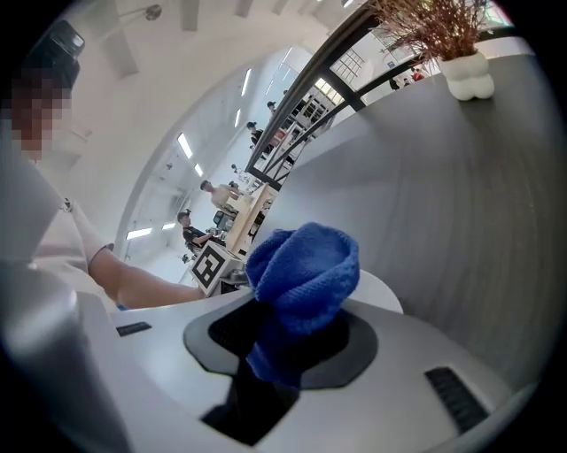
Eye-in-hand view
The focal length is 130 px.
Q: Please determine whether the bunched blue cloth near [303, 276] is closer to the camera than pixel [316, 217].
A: yes
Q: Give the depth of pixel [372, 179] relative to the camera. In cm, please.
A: ~24.5 cm
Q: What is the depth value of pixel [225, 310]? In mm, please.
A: ~64 mm
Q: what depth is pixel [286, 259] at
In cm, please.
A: ~7.9 cm
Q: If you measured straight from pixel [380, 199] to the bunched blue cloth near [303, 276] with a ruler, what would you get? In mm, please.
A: ~227 mm
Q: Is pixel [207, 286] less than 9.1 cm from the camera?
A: no
